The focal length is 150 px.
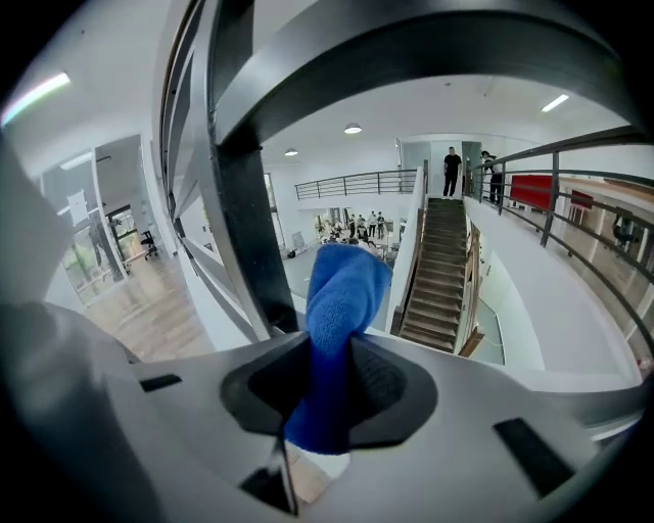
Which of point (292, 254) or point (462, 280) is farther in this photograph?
point (292, 254)

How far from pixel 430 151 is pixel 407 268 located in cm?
588.6

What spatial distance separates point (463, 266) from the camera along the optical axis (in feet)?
10.277

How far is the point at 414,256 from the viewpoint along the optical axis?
11.108 feet

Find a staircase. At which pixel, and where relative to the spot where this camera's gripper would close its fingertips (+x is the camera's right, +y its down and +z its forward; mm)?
(440, 270), offset (2827, 299, 3274)

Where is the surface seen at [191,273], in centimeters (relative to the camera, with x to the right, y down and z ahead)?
(-124.4, 15.5, 112.7)

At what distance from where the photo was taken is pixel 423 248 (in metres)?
3.878

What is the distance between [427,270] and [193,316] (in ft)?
14.374

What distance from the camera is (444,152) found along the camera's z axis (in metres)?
4.814

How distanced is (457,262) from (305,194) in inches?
288.56

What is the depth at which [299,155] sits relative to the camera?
6606 mm

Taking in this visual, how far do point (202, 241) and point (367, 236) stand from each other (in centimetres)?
754.8

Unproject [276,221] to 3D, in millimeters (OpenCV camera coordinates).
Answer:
(-2721, -1829, 7694)

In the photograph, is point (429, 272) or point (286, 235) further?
point (286, 235)

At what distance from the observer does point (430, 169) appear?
539.8 cm

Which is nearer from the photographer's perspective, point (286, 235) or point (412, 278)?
point (412, 278)

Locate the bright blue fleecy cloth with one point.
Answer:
(342,297)

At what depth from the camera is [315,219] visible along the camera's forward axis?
9.746 metres

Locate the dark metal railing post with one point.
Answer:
(246, 245)

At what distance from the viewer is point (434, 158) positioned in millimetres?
5141
